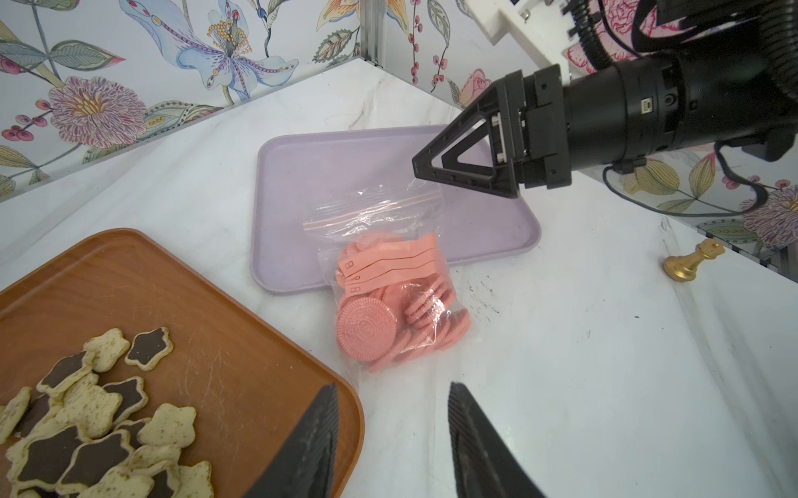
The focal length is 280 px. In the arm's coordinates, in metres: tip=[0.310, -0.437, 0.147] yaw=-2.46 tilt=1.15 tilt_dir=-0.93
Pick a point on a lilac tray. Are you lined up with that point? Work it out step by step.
Lilac tray: at (478, 234)
Where the gripper would land, going straight down: (378, 443)
Gap right in the picture ≈ 0.105 m
Gap up in the picture ≈ 0.183 m
Picture right, in the arm's axes = (cos(yaw), sin(yaw)) = (cos(-2.46), sin(-2.46)) = (-0.777, -0.630)
Picture up, in the arm's axes = (-sin(yaw), cos(yaw)) = (0.630, -0.777)
Move = gap right * picture right + gap up * picture up = 0.105 * (-0.777, -0.630) + 0.183 * (0.630, -0.777) = (0.034, -0.208) m
New position = tip + move = (0.310, -0.437) + (0.034, -0.208) = (0.344, -0.645) m
Length of the move = sqrt(0.034^2 + (-0.208)^2) = 0.211 m
Lined up (within 0.02 m)? 0.211 >= 0.02, so no
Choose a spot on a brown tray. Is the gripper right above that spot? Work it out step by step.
Brown tray: at (234, 370)
Where the gripper would land, going straight down: (378, 443)
Gap right in the picture ≈ -0.113 m
Gap up in the picture ≈ 0.043 m
Picture right, in the arm's axes = (cos(yaw), sin(yaw)) = (cos(-2.46), sin(-2.46)) = (-0.777, -0.630)
Picture up, in the arm's axes = (-sin(yaw), cos(yaw)) = (0.630, -0.777)
Move = gap right * picture right + gap up * picture up = -0.113 * (-0.777, -0.630) + 0.043 * (0.630, -0.777) = (0.115, 0.038) m
New position = tip + move = (0.310, -0.437) + (0.115, 0.038) = (0.425, -0.399) m
Length of the move = sqrt(0.115^2 + 0.038^2) = 0.121 m
Lined up (within 0.02 m)? 0.121 >= 0.02, so no
